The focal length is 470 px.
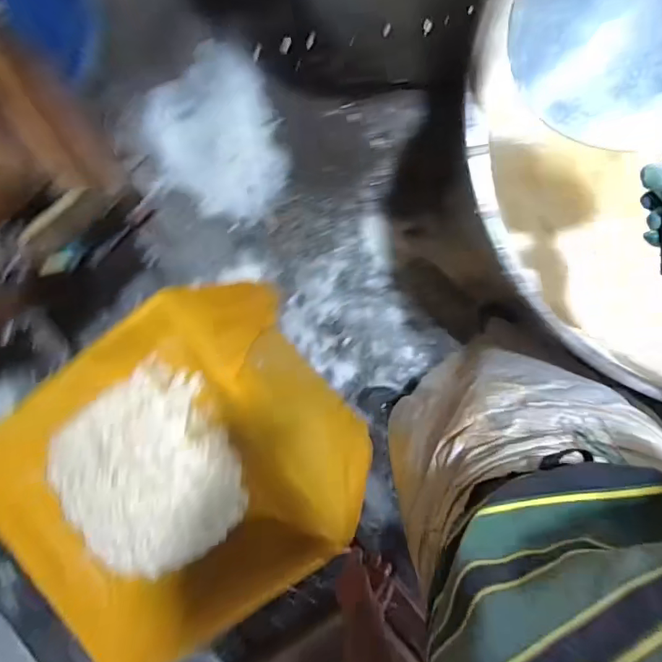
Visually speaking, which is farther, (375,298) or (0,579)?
(0,579)

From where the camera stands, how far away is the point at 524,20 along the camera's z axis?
0.469m

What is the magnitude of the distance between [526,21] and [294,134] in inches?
39.37

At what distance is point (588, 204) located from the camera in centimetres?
97.8

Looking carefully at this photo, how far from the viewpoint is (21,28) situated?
54.31 inches

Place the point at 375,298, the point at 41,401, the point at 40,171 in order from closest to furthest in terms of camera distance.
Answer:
the point at 40,171 → the point at 41,401 → the point at 375,298

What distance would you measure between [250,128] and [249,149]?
0.203ft

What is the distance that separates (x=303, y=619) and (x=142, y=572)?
45.6 cm

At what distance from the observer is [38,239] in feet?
2.694

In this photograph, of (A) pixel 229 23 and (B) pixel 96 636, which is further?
(A) pixel 229 23

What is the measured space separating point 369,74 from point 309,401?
88.8cm

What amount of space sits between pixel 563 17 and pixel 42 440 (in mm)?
1109

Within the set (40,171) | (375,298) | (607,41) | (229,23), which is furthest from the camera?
(375,298)

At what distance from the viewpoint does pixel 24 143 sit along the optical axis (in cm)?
78.7

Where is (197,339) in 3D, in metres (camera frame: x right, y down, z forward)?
(-0.226, 0.011, 0.845)

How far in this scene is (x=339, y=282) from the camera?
4.852 feet

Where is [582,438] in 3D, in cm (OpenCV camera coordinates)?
(27.6, 11.6, 49.3)

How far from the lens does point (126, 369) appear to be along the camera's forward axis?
955mm

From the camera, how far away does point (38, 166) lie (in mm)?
770

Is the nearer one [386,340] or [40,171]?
[40,171]

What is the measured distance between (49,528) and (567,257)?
4.141 feet

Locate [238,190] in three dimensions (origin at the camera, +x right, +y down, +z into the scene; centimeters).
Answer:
(-28.3, -45.2, 150.0)

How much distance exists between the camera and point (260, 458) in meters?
0.905
